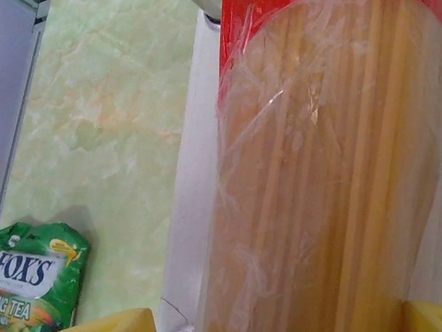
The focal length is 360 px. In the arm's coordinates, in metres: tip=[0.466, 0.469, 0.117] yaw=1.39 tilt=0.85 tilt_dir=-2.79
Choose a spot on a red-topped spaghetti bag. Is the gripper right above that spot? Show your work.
Red-topped spaghetti bag: at (322, 190)
Where the gripper would land: (276, 322)
Error right in the picture ~ 0.016 m
Error up in the picture ~ 0.032 m
Picture right, in the arm's axes = (cos(yaw), sin(yaw)) = (cos(1.39), sin(1.39)) = (0.180, 0.984)
Picture up, in the arm's axes = (-sin(yaw), cos(yaw)) = (-0.984, 0.180)
Move = error right * picture right + error up * picture up = 0.016 * (0.180, 0.984) + 0.032 * (-0.984, 0.180) = (-0.029, 0.022) m
Target = tip + move = (0.466, 0.469) + (-0.029, 0.022) = (0.437, 0.491) m
Distance to move = sqrt((-0.029)**2 + 0.022**2) = 0.036 m
Lined up (within 0.02 m)? 0.036 >= 0.02, so no
